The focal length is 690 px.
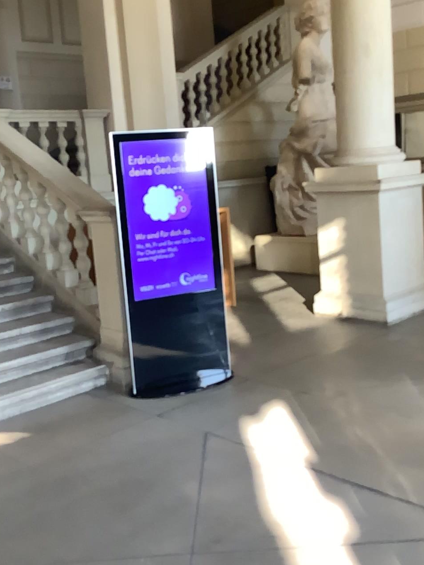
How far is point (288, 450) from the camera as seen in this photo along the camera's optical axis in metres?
3.74

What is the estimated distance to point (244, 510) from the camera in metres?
3.15

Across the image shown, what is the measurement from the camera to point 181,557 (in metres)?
2.84

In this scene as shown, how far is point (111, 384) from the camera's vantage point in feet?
16.5

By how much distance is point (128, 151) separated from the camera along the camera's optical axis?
484 centimetres

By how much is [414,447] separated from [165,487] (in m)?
1.30

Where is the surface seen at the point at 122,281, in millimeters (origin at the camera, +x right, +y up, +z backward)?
(-632, 11, -4918)

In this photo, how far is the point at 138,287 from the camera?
487 cm

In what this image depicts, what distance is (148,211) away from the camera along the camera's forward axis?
15.9ft

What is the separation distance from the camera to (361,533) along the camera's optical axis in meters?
2.88

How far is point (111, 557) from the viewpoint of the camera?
2.88 m

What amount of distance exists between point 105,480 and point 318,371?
6.39ft

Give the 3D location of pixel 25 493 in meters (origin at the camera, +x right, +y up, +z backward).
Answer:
(-0.91, -1.03, -3.50)

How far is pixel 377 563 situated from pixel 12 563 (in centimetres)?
145

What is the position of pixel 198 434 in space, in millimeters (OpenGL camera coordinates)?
(-76, -870, -4068)
